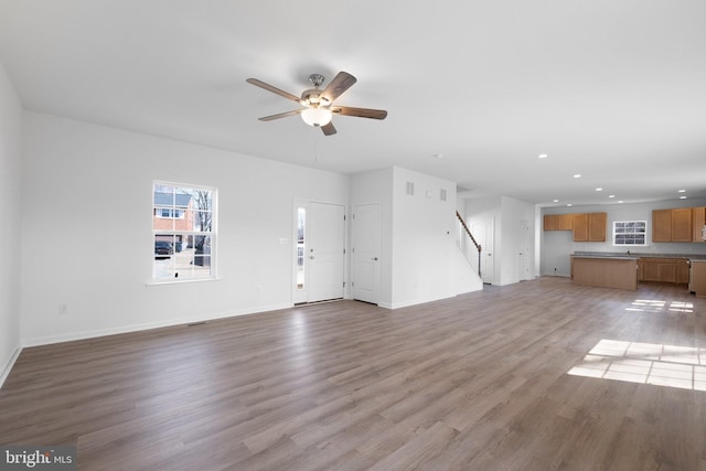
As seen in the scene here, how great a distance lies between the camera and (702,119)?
12.1 ft

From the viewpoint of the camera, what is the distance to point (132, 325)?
4500 mm

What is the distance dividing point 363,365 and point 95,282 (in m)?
3.71

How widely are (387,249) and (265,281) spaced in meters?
2.44

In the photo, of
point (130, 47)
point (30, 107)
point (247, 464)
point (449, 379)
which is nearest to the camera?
point (247, 464)

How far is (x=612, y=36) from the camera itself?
2240 mm

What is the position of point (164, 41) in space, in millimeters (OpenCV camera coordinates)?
(-1419, -1464, 2400)

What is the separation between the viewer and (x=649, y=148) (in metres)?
4.84

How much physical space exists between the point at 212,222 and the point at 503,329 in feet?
16.4

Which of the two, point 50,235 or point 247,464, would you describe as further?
point 50,235

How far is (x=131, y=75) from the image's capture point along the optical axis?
2.93 metres

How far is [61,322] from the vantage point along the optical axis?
4.02 m

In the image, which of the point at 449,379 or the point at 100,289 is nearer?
the point at 449,379

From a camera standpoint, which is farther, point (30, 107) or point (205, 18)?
point (30, 107)

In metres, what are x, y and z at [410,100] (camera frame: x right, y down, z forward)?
(0.61, -1.42, 3.36)

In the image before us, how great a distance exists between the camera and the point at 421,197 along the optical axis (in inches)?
276

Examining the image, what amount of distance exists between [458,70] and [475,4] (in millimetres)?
764

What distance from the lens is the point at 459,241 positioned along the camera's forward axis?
408 inches

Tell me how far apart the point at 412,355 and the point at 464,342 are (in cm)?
95

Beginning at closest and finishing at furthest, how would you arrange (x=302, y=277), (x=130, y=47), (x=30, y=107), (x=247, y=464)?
(x=247, y=464), (x=130, y=47), (x=30, y=107), (x=302, y=277)

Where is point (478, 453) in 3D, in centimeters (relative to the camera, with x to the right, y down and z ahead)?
(80, 140, 204)

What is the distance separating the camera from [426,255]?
712 cm

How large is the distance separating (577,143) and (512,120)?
1.62 meters
